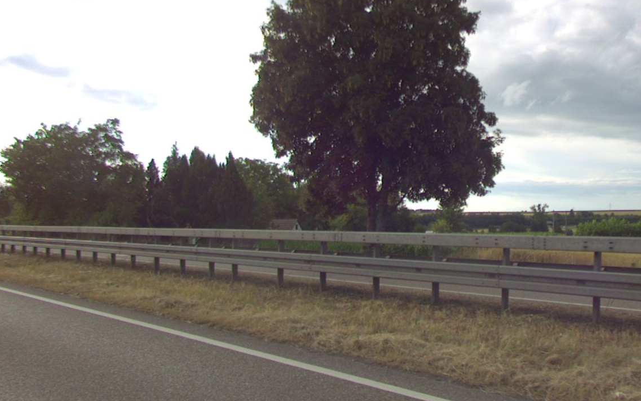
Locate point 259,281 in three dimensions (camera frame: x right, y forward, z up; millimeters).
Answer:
(-1324, 12990, -1781)

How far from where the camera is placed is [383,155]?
2251 centimetres

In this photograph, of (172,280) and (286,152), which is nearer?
(172,280)

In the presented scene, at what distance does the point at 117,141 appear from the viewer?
55.0m

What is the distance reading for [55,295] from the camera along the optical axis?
11.4 m

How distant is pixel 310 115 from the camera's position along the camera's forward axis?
2696cm

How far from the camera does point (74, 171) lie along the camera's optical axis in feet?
175

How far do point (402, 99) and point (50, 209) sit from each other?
4590 cm

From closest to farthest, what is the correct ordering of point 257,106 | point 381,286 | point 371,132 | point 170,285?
1. point 381,286
2. point 170,285
3. point 371,132
4. point 257,106

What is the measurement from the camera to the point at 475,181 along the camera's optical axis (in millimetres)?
23945

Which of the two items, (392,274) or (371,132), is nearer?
(392,274)

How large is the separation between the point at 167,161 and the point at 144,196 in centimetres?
474

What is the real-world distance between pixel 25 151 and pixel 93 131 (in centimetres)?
822

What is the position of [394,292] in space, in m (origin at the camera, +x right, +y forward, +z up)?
(1.41, 10.44, -1.67)

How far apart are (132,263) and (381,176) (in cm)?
1204

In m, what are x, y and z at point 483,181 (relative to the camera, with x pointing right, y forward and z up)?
(7.34, 24.62, 0.82)

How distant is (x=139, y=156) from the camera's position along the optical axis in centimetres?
5633

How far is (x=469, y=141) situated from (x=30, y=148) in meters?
48.8

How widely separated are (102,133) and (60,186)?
236 inches

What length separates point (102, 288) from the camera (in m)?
12.2

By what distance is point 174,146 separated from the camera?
188ft

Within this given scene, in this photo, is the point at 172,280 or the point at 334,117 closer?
the point at 172,280

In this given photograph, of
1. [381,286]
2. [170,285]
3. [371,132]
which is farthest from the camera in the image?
[371,132]
